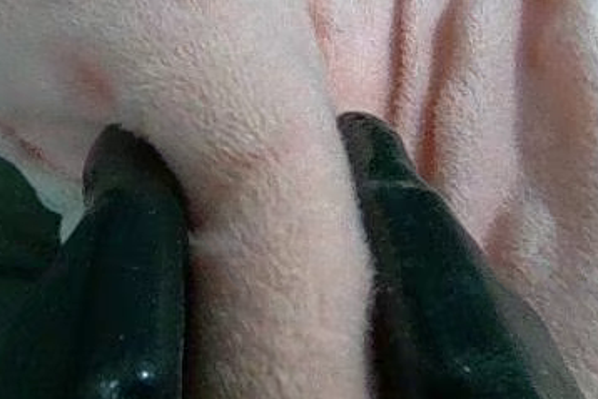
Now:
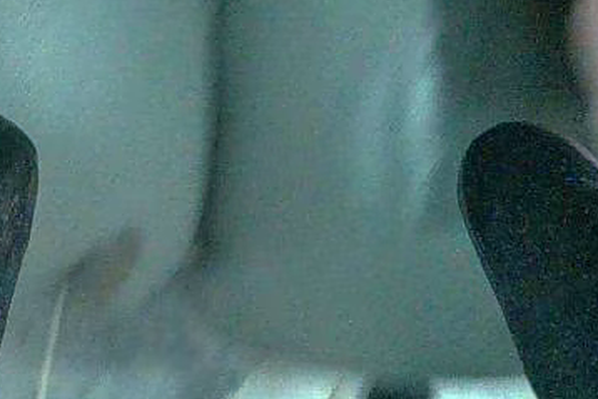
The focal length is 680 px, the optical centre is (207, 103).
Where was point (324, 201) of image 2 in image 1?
out of view
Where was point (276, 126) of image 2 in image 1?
out of view
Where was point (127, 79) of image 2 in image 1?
out of view
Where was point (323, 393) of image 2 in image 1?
out of view
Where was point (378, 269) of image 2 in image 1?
out of view
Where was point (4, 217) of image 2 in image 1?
on the gripper
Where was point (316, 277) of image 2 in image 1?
out of view
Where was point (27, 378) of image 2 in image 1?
out of view
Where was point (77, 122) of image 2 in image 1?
out of view
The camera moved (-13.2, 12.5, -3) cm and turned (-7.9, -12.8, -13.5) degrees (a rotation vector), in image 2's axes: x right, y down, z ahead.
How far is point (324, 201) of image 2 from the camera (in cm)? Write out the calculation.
Same point in image 1: out of view, so can't triangulate
Depth by eye ≈ 23.6 cm
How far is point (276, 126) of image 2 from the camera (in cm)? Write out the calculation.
Same point in image 1: out of view, so can't triangulate
Depth by eye ≈ 24.3 cm
